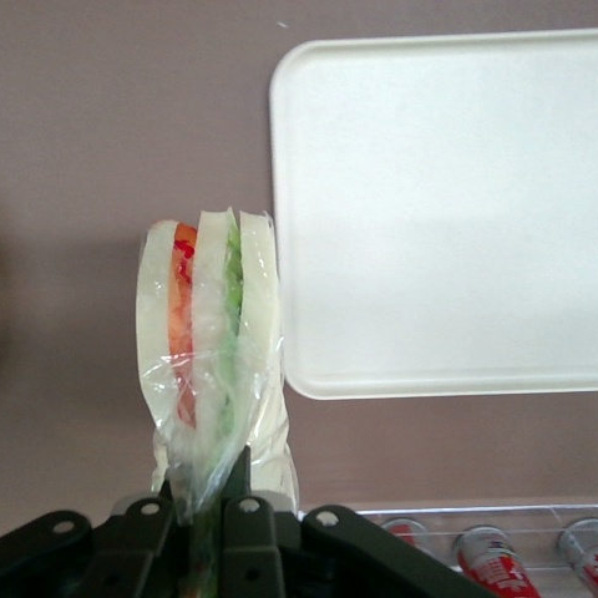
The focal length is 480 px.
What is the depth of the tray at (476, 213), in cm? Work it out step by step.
Real span ≈ 27.4 cm
Edges: (470, 37), (482, 394)
Span in the image = sqrt((482 - 470)^2 + (394 - 37)^2) = 357 px
Depth = focal length * real span / span in the image = 480 * 27.4 / 357 = 36.8 cm
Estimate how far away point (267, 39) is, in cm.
33.4
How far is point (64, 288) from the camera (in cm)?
38.7
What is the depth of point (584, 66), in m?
0.335
